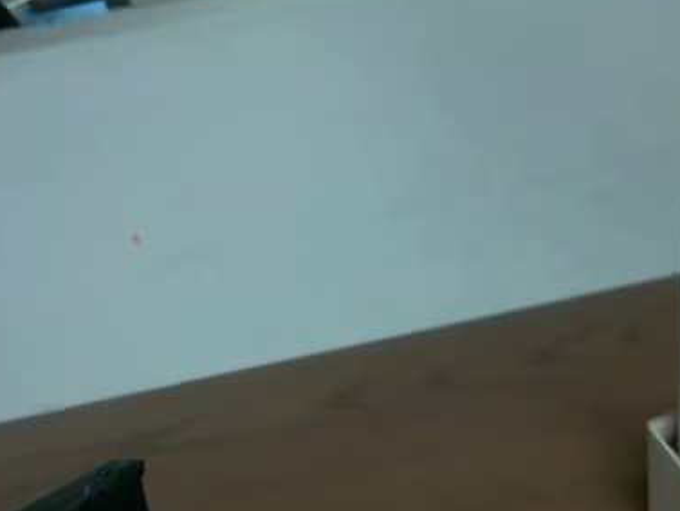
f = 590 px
What's the 3D distance pixel (433, 504) to the pale wall @ (376, 170)? 12.7 inches or so.
What's the depth of the pale wall @ (376, 170) in this frame? Maybe 23.4 inches.
From the camera, how far is pixel (498, 416)? The camera is 19.1 inches from pixel (498, 416).
